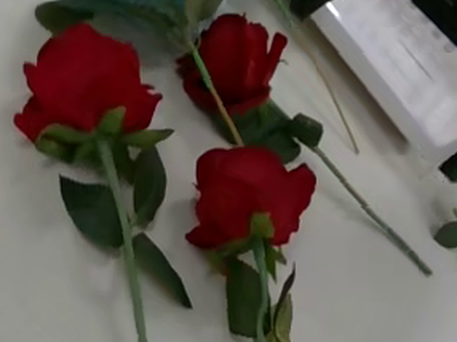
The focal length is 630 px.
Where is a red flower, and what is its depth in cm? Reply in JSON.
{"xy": [229, 190], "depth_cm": 39.8}
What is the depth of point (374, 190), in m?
0.606
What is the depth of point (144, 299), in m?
0.386
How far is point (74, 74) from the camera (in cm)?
36.4
